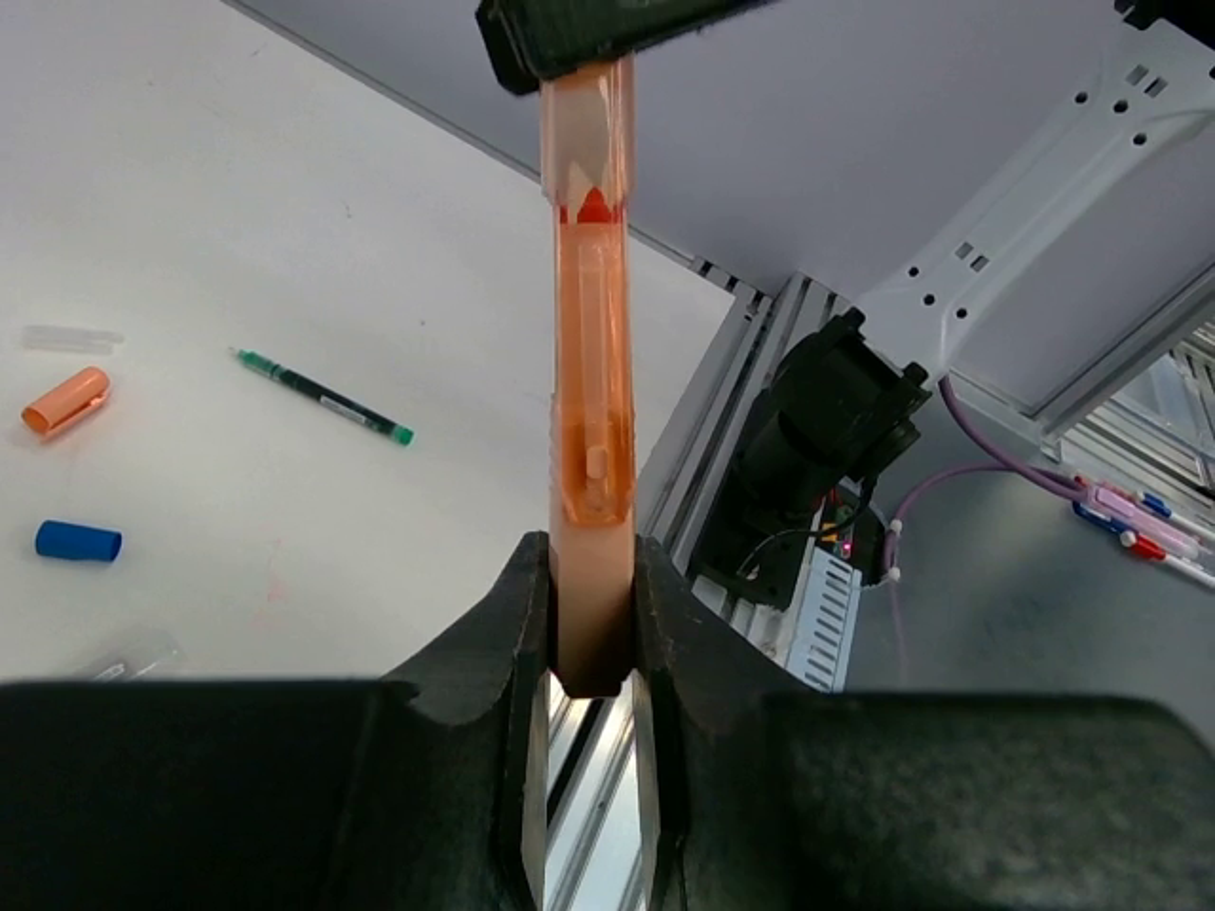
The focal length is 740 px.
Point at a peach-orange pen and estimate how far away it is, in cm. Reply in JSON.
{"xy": [583, 105], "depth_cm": 9.7}
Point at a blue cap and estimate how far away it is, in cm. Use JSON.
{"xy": [65, 541], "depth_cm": 33.8}
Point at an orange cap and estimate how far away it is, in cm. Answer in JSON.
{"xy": [78, 397], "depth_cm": 37.8}
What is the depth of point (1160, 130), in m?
0.346
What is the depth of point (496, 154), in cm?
73.7
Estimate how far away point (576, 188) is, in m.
0.103
